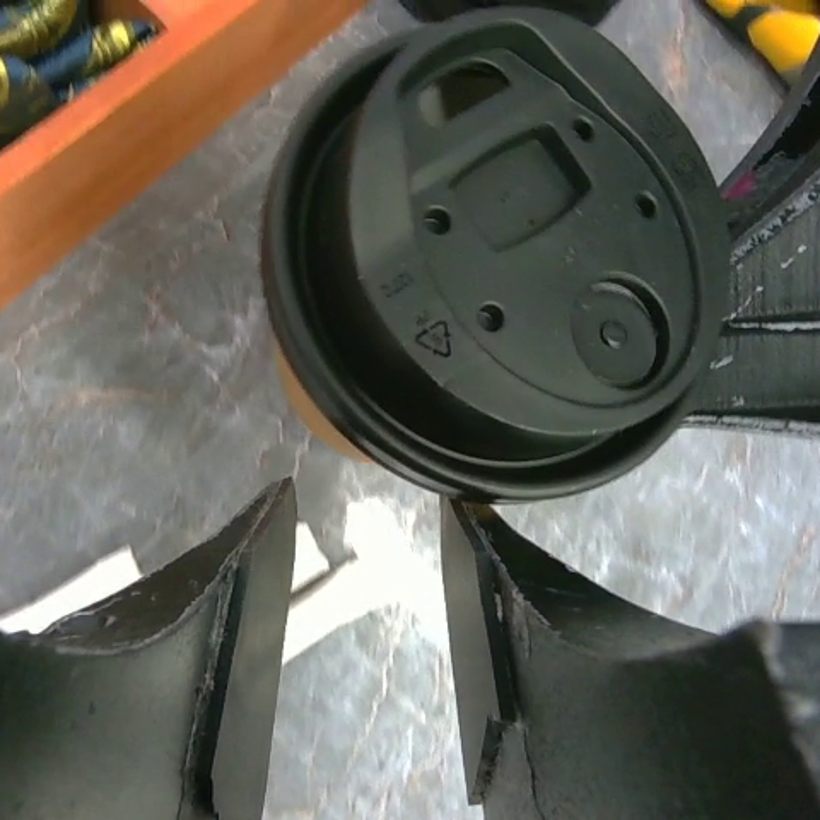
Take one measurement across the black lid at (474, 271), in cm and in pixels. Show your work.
Physical size ≈ 8.0 cm
Endpoints: (287, 357), (705, 167)
Size in the image = √((705 - 287)² + (357 - 167)²) = 459 px
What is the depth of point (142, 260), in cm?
19.2
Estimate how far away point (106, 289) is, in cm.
18.8
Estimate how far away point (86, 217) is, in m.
0.179
